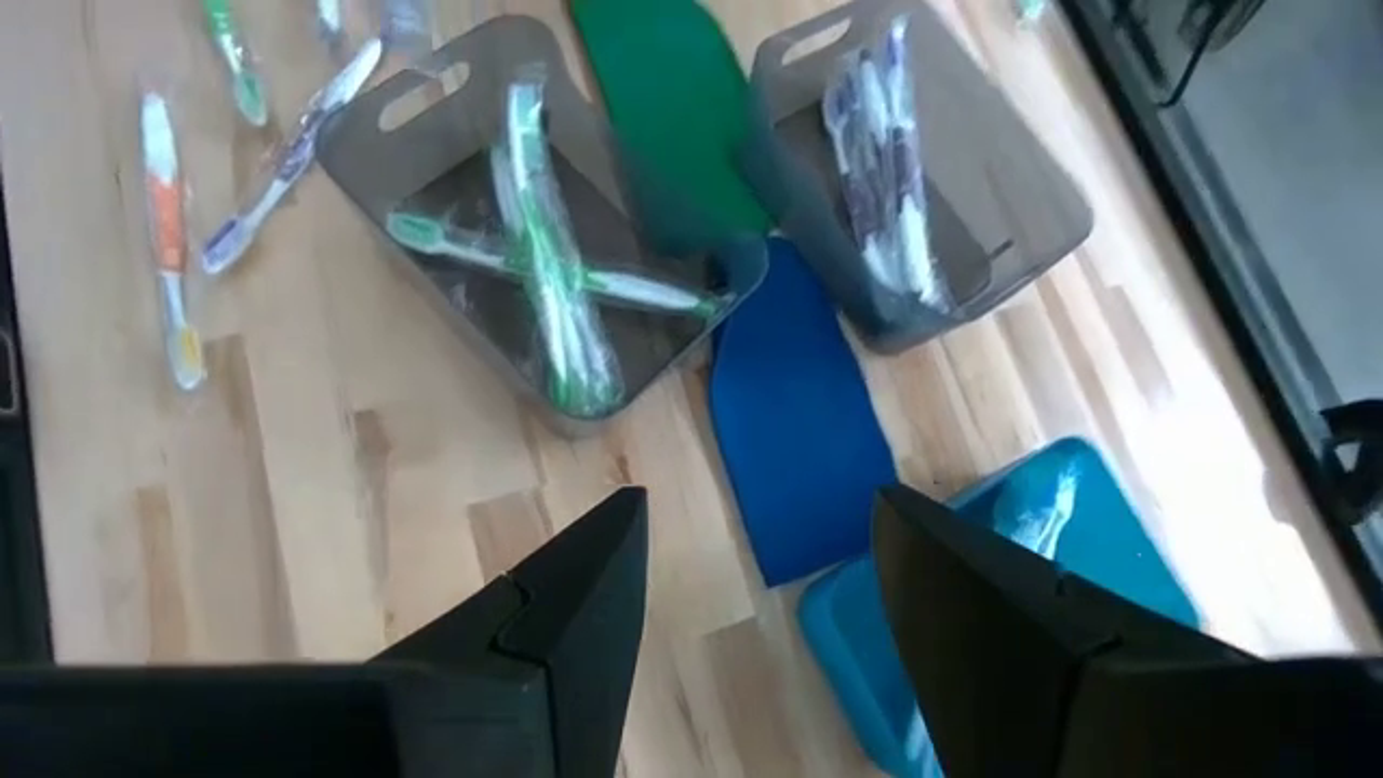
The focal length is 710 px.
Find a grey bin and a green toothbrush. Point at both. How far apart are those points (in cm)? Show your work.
Grey bin: at (415, 165), depth ≈ 38.7 cm
Green toothbrush: at (247, 87), depth ≈ 40.3 cm
Offset in the image plane ≈ 11.7 cm
Depth offset = 40.3 - 38.7 = 1.6 cm
Total distance = sqrt(offset in the image plane^2 + depth offset^2) = sqrt(11.7^2 + 1.6^2) = 11.8 cm
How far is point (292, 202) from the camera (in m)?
0.394
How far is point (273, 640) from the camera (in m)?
0.331
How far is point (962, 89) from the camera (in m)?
0.438
